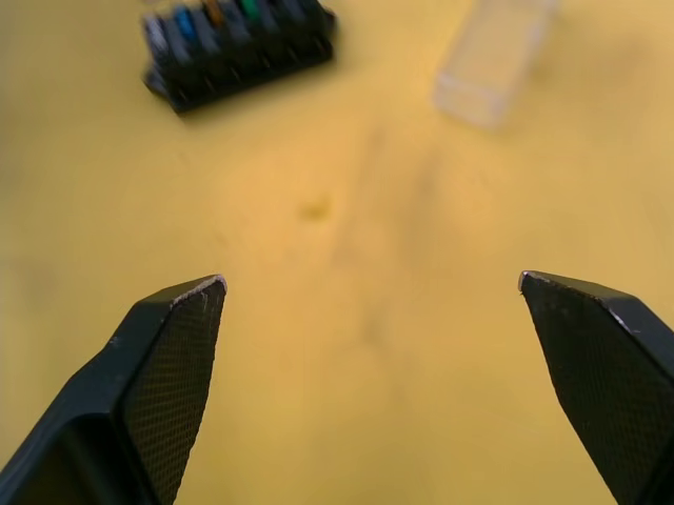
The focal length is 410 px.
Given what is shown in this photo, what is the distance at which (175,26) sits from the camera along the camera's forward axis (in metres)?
0.203

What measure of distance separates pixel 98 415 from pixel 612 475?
0.272 ft

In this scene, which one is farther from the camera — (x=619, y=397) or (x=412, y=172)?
(x=412, y=172)

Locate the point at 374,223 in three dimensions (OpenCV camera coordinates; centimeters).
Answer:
(2.0, -1.1, 20.1)

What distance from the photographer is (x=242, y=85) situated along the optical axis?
220 mm

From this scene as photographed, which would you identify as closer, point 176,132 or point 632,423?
point 632,423

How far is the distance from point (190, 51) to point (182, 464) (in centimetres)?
18.9

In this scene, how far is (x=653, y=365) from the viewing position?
6.0 cm

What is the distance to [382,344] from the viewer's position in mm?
175

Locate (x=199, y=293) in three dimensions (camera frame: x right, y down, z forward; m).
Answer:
(-0.028, 0.010, 0.085)

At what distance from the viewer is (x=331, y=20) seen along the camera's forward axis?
0.725 ft

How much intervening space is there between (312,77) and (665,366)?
0.708ft

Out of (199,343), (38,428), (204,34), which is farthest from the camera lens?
(204,34)

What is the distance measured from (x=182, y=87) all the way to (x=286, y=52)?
0.187 ft

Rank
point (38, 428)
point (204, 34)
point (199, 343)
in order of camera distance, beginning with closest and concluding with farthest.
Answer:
1. point (38, 428)
2. point (199, 343)
3. point (204, 34)

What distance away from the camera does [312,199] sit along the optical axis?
0.678 feet

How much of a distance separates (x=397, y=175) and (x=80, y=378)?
175 mm

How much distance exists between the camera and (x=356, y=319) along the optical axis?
18.3 cm

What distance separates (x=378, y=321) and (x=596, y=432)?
11.1 centimetres

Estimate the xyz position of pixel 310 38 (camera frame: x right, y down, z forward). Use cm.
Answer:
(-1.2, -10.9, 21.4)

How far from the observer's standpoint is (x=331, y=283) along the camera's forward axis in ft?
0.625

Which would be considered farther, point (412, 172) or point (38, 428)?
point (412, 172)

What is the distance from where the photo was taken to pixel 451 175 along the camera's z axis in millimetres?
208
